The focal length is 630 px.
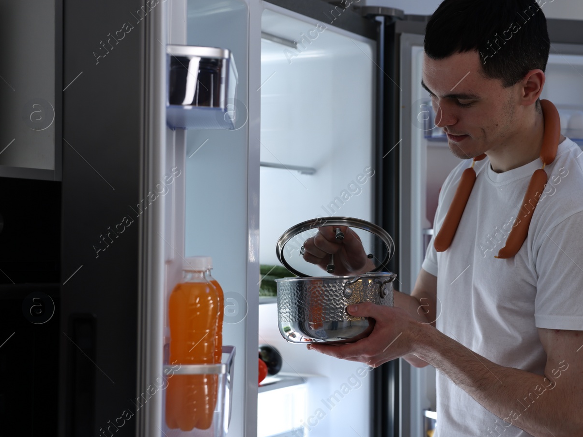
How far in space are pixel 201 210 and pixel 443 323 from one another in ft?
2.10

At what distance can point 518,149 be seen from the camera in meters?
1.20

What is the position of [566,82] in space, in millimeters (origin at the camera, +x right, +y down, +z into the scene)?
(881, -436, 1976)

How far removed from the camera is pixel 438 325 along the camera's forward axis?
1.36 m

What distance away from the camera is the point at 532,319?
1123 millimetres

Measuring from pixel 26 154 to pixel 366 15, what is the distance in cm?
115

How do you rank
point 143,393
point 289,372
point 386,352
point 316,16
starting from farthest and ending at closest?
point 289,372 → point 316,16 → point 386,352 → point 143,393

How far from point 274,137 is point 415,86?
45cm

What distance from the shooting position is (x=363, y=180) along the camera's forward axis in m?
1.87

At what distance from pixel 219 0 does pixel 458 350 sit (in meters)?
0.94

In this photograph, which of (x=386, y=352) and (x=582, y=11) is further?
(x=582, y=11)

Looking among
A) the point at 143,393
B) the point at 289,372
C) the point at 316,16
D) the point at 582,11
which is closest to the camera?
the point at 143,393

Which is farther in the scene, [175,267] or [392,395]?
[392,395]

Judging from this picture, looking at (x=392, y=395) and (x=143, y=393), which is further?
(x=392, y=395)

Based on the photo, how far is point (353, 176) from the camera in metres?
1.88

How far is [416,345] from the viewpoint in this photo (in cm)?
109

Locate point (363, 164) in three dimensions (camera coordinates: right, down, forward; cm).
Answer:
(21, -16, 187)

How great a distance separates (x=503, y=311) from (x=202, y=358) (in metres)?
0.57

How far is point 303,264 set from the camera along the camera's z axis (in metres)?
1.08

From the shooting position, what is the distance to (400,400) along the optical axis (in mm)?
1821

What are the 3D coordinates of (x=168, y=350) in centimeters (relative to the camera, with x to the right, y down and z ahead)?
(-17, 19, 92)

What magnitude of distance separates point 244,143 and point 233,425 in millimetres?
646

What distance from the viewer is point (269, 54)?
1835 mm
